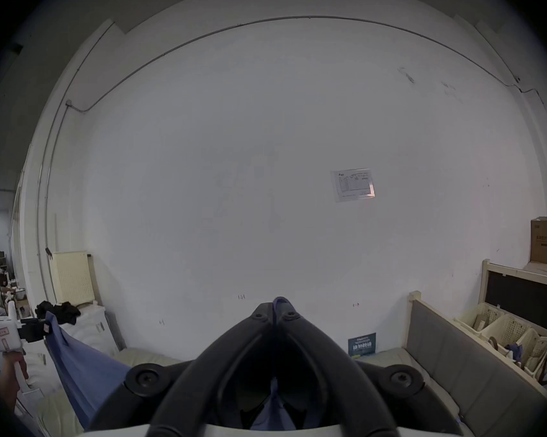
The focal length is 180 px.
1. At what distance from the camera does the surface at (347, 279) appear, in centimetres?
87
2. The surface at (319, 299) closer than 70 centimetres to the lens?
nope
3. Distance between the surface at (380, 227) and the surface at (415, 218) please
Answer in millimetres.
245
